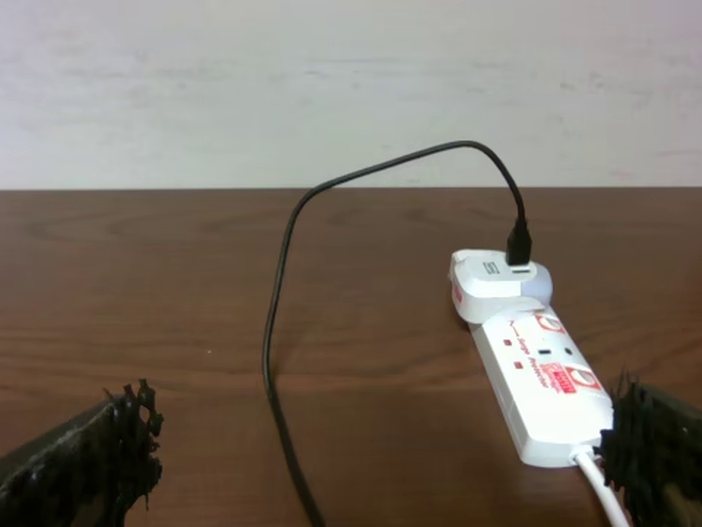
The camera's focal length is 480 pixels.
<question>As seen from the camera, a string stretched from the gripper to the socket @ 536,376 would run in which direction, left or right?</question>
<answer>right</answer>
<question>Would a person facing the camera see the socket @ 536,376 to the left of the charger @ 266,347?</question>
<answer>yes</answer>
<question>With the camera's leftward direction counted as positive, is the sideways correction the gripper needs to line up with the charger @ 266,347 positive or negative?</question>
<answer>positive</answer>
